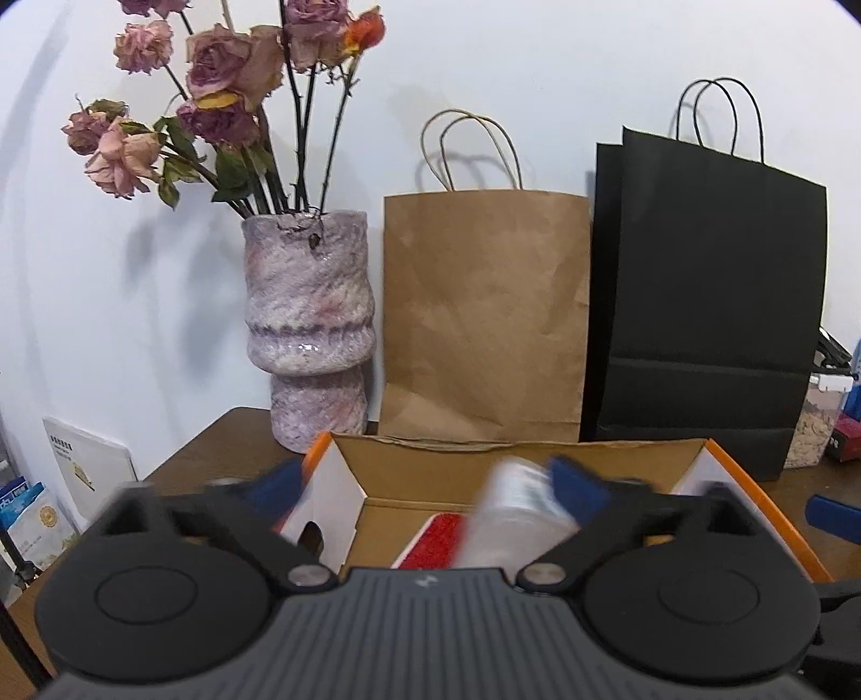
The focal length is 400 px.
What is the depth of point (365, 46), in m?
0.17
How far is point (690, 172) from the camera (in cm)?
26.5
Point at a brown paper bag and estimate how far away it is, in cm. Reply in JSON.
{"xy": [485, 300], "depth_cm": 36.6}
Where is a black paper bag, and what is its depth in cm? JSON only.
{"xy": [710, 244], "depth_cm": 27.6}
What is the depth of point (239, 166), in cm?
31.3
